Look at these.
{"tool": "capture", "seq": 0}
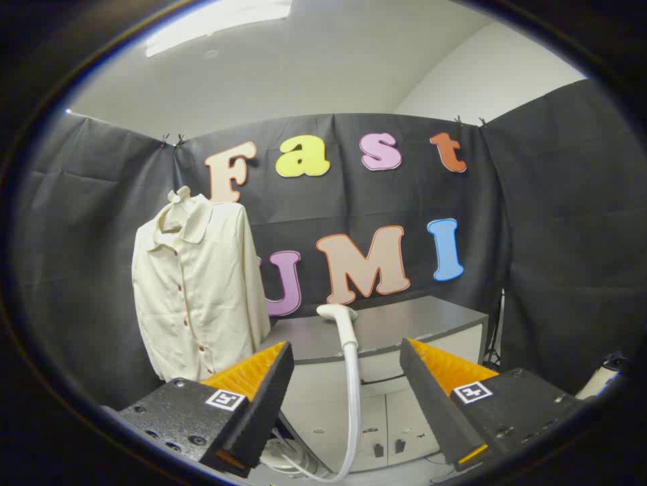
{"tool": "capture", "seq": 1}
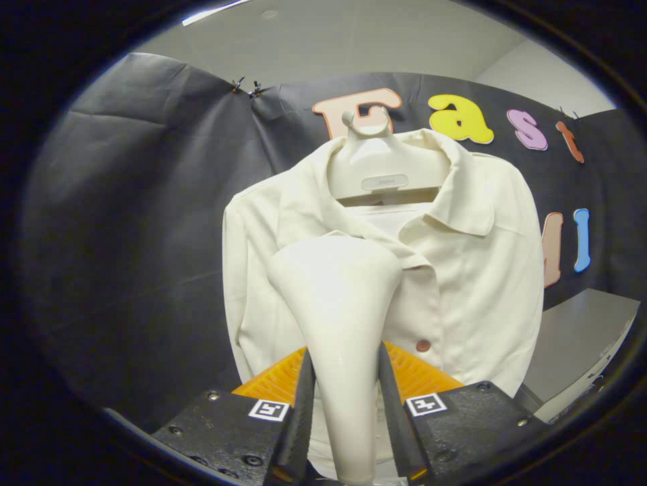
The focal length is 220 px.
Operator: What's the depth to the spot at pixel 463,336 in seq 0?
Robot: 36.9cm
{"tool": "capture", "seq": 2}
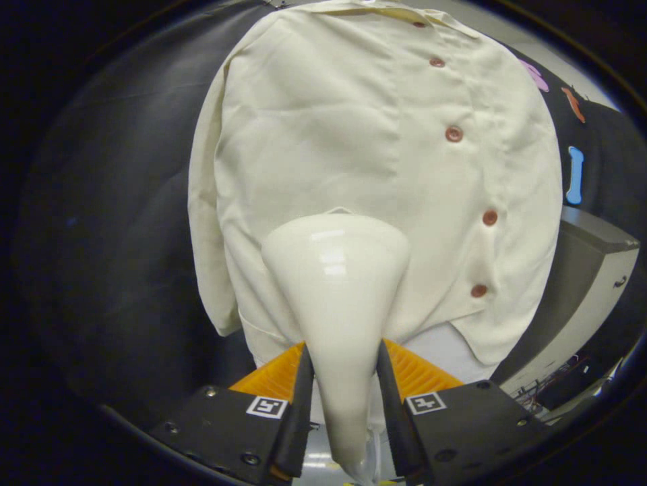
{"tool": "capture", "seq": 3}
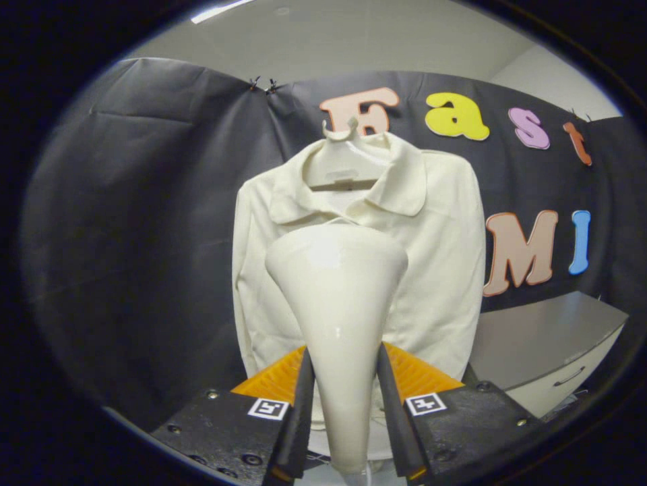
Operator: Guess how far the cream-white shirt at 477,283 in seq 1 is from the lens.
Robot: 17.2cm
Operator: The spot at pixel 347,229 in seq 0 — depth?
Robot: 83.8cm
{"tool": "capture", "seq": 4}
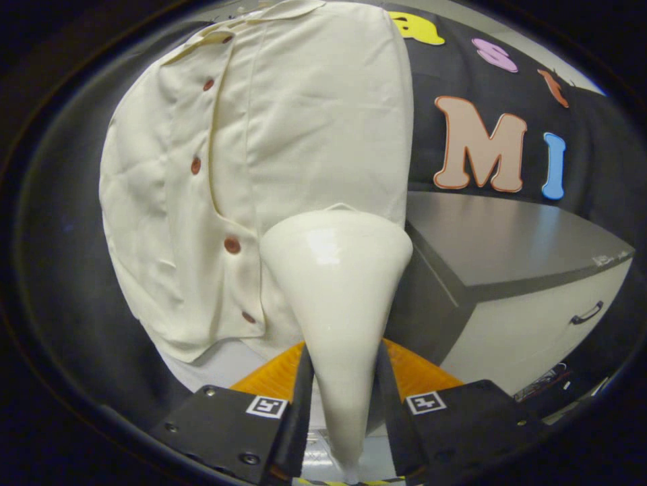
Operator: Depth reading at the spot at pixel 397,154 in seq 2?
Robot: 13.0cm
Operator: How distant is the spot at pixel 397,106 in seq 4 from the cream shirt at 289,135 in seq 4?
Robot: 7.9cm
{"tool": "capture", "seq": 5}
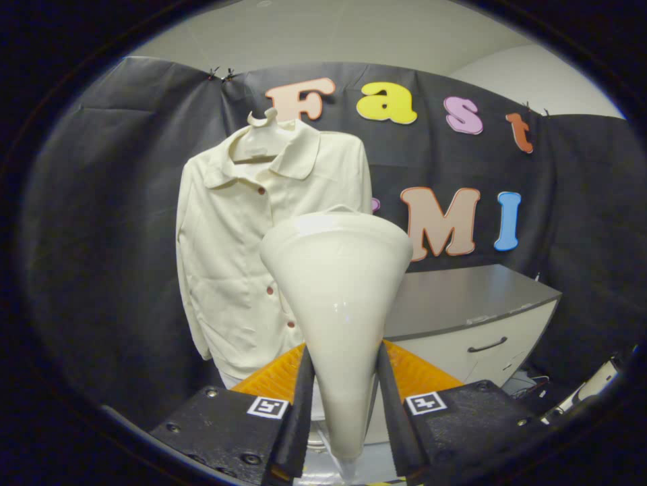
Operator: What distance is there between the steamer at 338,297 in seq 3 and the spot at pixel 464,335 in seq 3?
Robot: 25.0cm
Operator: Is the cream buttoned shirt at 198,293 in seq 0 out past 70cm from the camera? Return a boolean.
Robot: false
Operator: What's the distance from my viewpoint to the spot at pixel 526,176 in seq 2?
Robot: 12.0cm
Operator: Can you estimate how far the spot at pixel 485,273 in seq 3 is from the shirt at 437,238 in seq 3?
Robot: 47.7cm
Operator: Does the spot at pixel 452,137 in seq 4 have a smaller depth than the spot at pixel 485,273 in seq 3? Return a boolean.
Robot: true
